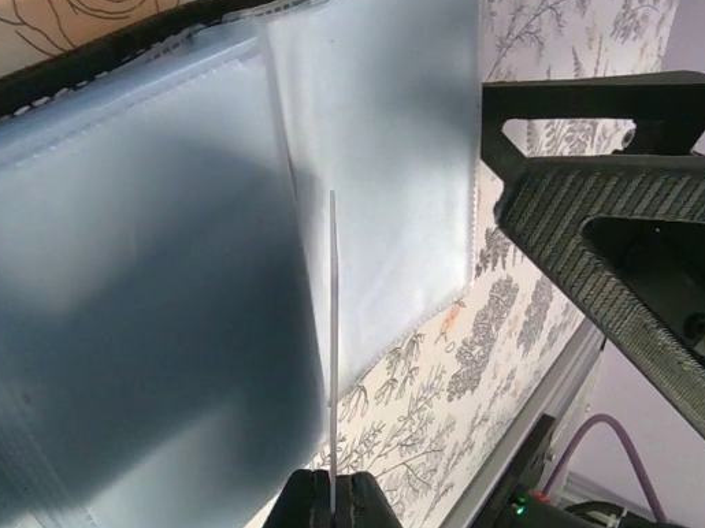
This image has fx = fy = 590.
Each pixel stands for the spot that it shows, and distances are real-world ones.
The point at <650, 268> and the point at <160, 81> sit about 5.4 inches from each other.
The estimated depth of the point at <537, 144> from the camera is 10.1 inches.
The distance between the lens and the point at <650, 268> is 6.4 inches.
